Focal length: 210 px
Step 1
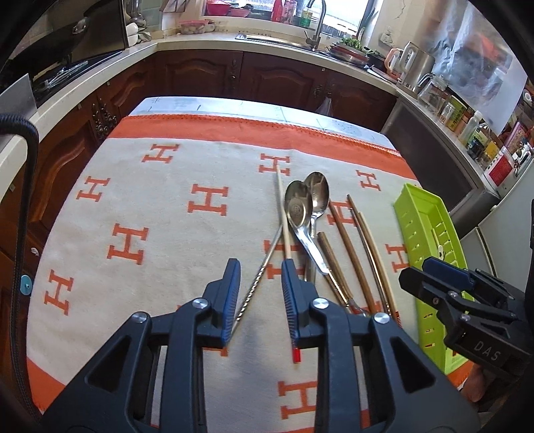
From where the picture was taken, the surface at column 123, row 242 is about 18.4 cm away.
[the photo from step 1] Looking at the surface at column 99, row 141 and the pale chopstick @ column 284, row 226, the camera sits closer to the pale chopstick @ column 284, row 226.
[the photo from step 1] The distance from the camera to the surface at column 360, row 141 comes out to 41.9 cm.
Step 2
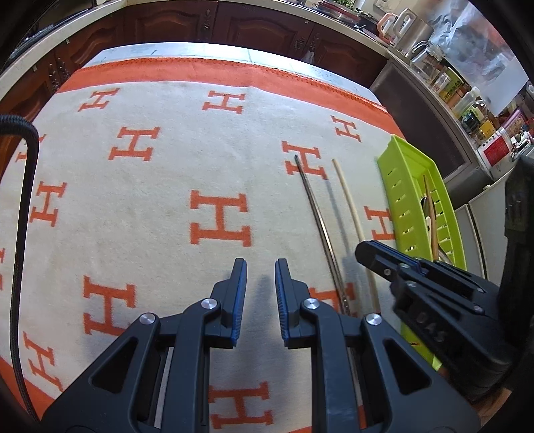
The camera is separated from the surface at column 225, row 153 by 18.3 cm.
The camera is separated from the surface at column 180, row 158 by 16.8 cm.
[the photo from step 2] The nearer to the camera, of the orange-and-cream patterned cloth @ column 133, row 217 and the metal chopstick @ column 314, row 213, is the orange-and-cream patterned cloth.
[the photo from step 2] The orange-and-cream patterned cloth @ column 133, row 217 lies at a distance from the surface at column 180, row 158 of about 6.6 cm.
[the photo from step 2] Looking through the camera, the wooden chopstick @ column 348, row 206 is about 19.6 cm away.
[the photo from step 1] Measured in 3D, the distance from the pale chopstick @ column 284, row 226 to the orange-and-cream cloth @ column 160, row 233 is 13.7 cm.
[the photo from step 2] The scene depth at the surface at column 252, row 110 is 22.1 cm.
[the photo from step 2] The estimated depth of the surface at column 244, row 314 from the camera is 12.8 cm.
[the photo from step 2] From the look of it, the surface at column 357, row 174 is 22.2 cm from the camera.
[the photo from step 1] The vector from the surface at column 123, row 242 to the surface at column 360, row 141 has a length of 48.9 cm.
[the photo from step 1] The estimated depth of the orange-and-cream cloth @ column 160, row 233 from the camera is 20.1 cm.
